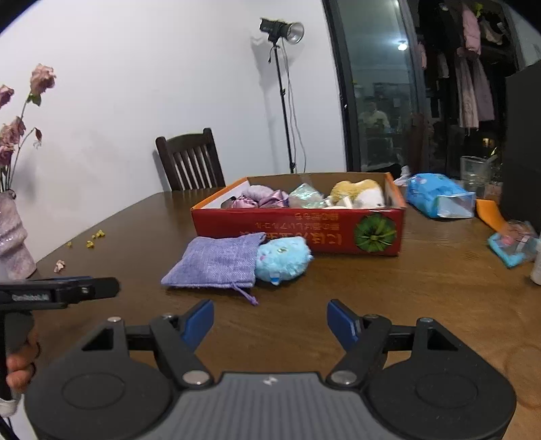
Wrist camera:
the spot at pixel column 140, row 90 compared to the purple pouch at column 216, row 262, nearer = purple pouch at column 216, row 262
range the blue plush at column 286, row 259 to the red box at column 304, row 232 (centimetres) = 6.8
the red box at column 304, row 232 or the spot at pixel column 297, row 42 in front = red box at column 304, row 232
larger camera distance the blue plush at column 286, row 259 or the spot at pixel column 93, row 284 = blue plush at column 286, row 259
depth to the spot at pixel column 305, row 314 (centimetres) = 24.9
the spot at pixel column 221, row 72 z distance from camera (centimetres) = 123.9
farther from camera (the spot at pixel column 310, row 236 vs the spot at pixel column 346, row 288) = spot at pixel column 310, row 236
